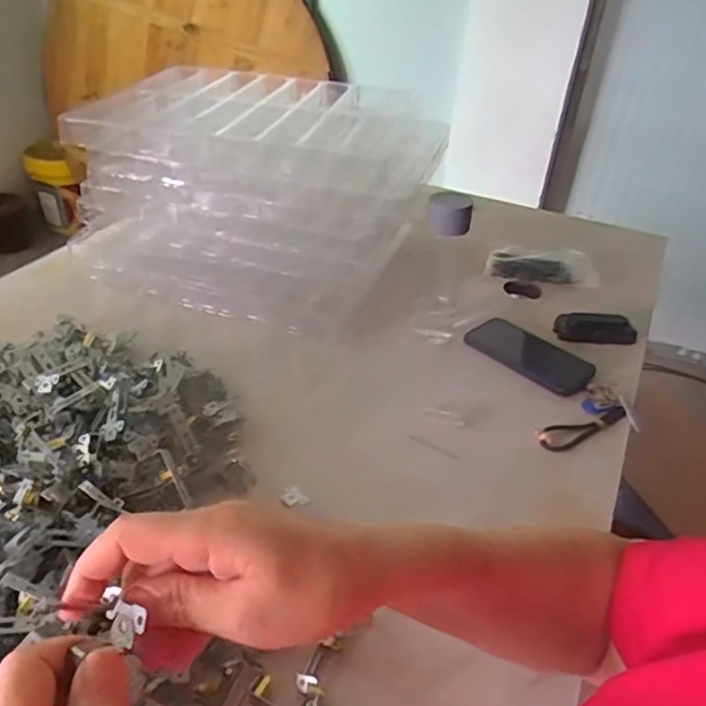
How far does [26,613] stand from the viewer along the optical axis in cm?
44.6

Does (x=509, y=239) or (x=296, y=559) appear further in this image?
(x=509, y=239)

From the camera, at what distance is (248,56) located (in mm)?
2283

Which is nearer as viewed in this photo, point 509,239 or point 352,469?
point 352,469

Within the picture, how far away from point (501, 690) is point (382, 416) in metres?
0.329

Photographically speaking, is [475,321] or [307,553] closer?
[307,553]

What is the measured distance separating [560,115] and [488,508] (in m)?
1.702

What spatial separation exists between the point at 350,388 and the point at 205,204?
0.318 metres

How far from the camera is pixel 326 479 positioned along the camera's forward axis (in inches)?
27.03

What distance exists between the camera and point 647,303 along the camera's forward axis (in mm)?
1015

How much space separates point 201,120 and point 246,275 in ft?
0.804

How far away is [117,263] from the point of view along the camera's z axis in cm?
90.9

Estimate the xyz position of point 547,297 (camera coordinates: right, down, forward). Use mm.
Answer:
(317, -90, 992)

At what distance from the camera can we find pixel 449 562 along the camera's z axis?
0.330 metres

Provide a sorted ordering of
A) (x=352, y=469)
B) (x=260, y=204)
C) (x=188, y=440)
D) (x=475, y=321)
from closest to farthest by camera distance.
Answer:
(x=188, y=440), (x=352, y=469), (x=260, y=204), (x=475, y=321)

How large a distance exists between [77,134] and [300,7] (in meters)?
1.573

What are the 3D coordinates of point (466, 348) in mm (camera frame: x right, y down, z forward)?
(159, -6, 855)

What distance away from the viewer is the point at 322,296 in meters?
0.836

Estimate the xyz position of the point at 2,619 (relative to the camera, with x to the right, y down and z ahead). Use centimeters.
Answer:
(-25.4, 19.3, 43.8)

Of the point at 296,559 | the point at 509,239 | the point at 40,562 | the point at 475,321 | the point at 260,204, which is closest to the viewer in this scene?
the point at 296,559

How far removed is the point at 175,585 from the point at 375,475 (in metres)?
0.414

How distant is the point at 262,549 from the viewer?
0.924ft

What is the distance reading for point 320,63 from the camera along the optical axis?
7.279ft
